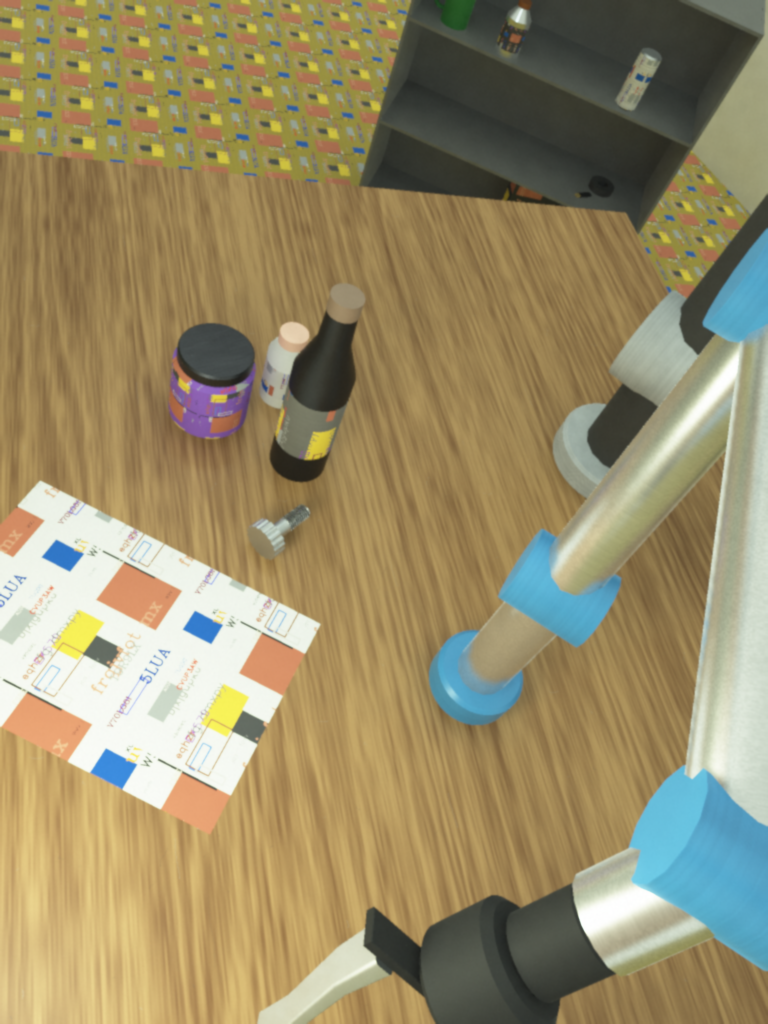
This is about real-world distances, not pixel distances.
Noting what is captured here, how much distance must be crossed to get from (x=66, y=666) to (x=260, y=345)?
43.0cm

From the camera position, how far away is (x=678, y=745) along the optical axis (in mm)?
815

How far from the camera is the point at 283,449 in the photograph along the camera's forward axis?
0.833m

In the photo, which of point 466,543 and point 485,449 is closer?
point 466,543

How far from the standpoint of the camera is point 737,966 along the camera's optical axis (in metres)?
0.712

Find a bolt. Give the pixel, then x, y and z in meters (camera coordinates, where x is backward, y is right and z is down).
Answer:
(273, 534), at (-0.780, -0.104, 0.021)

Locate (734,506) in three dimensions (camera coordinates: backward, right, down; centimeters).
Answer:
(-41.7, 17.6, -0.3)

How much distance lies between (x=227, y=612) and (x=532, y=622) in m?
0.286

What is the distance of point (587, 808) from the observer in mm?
754

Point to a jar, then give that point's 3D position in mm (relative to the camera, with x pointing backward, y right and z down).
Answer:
(211,380), at (-790, -164, -125)

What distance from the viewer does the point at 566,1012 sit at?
0.655m

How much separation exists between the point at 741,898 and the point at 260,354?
74.6 centimetres

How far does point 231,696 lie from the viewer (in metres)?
0.721

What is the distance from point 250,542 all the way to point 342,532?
9.5 centimetres

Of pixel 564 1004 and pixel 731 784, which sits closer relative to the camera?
pixel 731 784

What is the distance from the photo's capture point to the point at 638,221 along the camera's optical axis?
232.0 centimetres

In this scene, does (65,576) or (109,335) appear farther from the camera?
(109,335)

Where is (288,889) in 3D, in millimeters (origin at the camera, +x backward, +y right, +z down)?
(-650, -75, 295)

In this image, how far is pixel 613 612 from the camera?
34.76 inches
